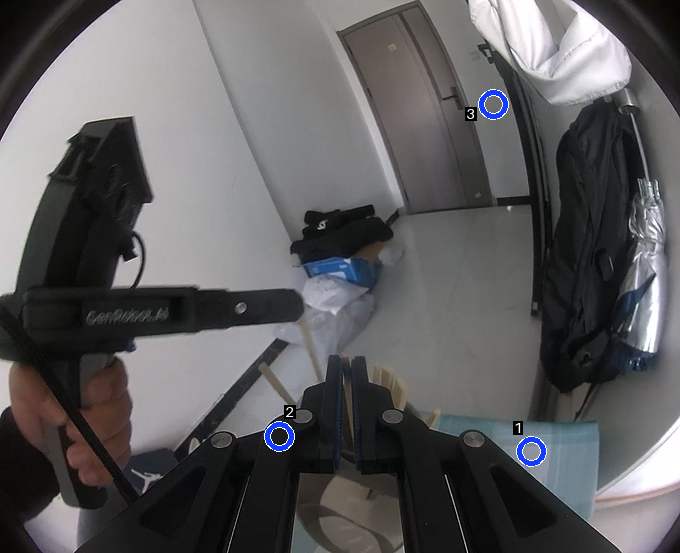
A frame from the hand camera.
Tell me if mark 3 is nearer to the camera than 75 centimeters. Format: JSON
{"result": false}

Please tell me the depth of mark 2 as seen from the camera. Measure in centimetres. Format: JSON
{"result_cm": 6.9}

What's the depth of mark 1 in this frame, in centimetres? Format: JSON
{"result_cm": 20.1}

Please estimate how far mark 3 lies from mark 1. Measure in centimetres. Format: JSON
{"result_cm": 226.9}

